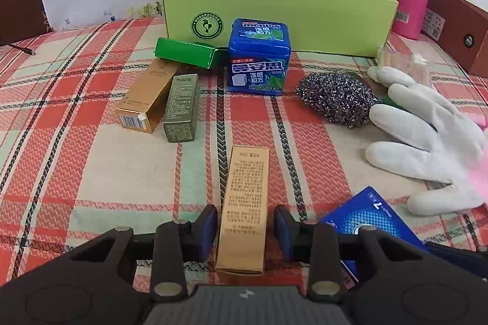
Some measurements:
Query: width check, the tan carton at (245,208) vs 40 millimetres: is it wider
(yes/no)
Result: no
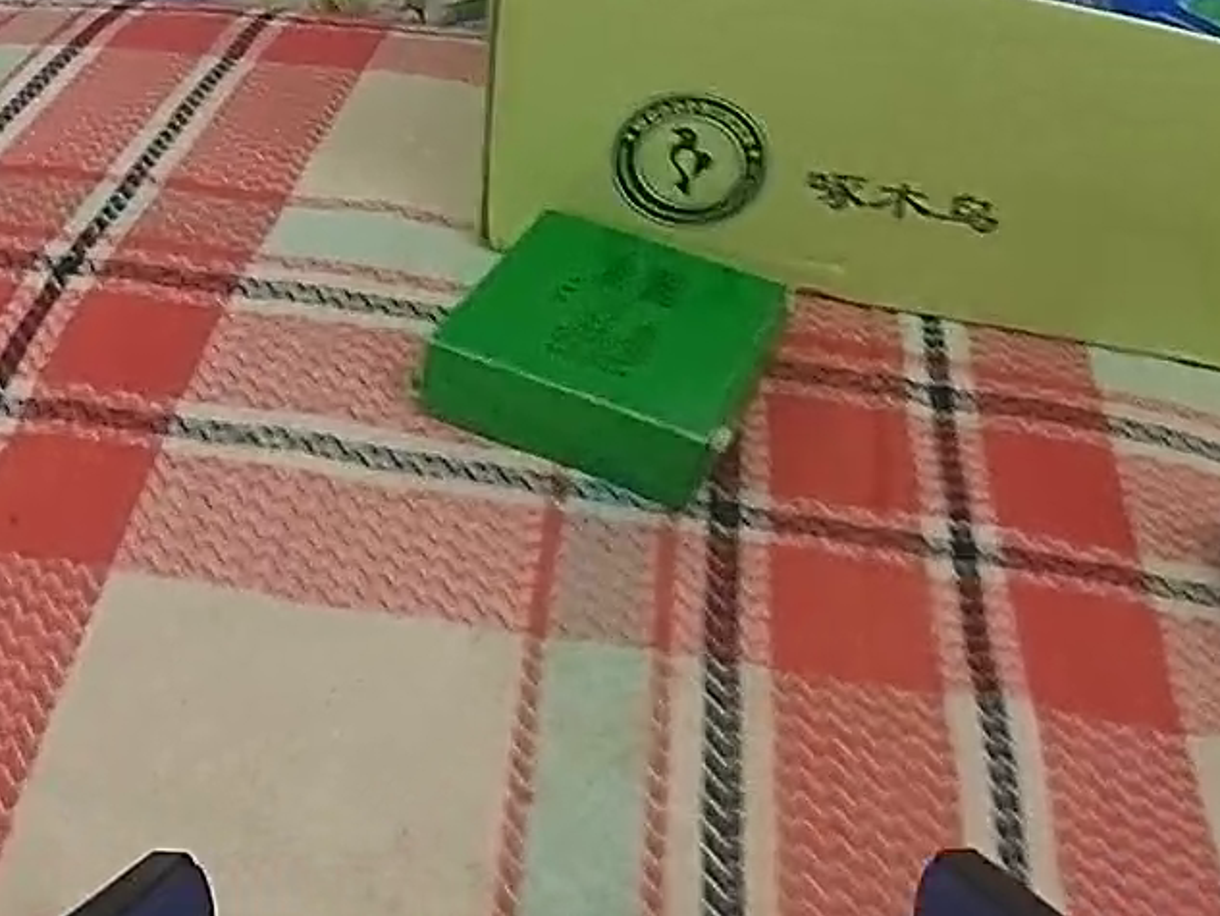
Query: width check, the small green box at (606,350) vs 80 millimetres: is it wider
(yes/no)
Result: no
